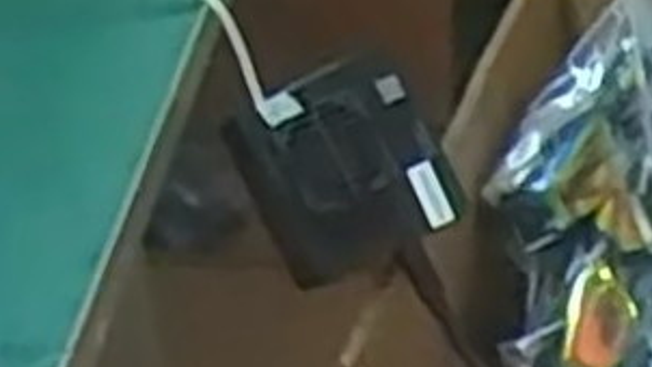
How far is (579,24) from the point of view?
0.876 metres

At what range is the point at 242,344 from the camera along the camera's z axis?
110.9 cm

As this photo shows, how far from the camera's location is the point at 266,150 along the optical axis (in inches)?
23.93

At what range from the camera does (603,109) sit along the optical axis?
2.603ft

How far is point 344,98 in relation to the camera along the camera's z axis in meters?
0.629

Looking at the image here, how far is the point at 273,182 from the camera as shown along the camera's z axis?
0.607 metres

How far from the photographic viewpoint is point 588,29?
850 mm

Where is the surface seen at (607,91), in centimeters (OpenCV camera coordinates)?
(14.8, -4.8, 81.9)

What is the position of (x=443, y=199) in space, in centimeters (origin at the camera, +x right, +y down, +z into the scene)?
(4.8, 0.7, 63.6)

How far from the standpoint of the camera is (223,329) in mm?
1096

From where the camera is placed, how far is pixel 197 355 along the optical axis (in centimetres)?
110.4

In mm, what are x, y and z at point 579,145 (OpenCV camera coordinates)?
(127, -19, 778)

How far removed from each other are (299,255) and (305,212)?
0.063 ft

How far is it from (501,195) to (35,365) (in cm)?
36.1
